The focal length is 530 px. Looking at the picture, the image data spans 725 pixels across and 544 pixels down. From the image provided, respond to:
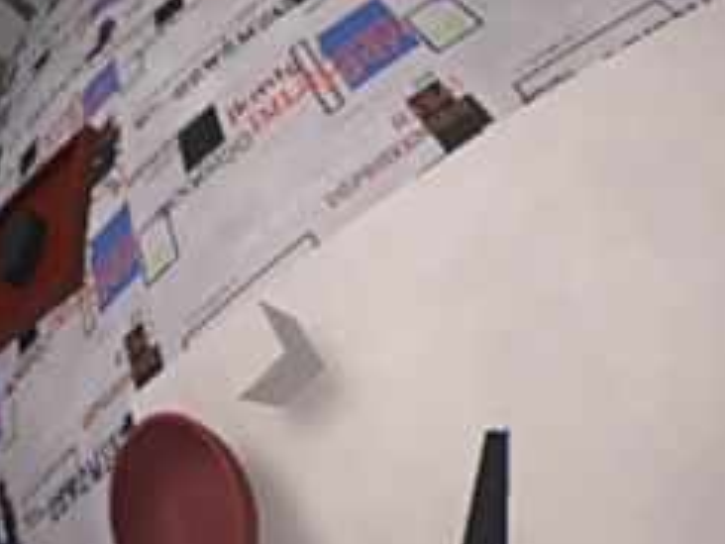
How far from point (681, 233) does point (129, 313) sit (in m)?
0.28

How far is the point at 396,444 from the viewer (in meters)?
0.18

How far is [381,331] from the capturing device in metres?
0.20

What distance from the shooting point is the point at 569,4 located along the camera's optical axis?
0.22m

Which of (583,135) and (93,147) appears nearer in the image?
(583,135)

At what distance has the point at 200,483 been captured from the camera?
0.706 feet

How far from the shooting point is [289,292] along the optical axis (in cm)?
22.9

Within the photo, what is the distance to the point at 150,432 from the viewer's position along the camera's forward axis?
212mm

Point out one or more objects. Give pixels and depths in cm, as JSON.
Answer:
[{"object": "block", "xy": [268, 355], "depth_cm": 18.9}, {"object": "tray", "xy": [49, 203], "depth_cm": 37.7}, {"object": "cap", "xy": [22, 248], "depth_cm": 33.8}, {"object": "bowl", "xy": [182, 518], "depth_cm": 21.5}]

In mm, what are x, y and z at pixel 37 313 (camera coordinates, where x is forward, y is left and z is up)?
(325, 231, -26)

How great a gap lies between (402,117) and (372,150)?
2.0 centimetres

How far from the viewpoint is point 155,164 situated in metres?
0.32

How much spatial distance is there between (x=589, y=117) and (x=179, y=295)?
0.21m

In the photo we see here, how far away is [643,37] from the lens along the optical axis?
0.633 feet

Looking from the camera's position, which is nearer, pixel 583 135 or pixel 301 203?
pixel 583 135

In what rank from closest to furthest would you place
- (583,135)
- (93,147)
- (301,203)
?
1. (583,135)
2. (301,203)
3. (93,147)

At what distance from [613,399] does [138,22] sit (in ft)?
1.60

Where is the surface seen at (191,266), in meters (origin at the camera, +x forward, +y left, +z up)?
(0.267, 0.090, 0.003)
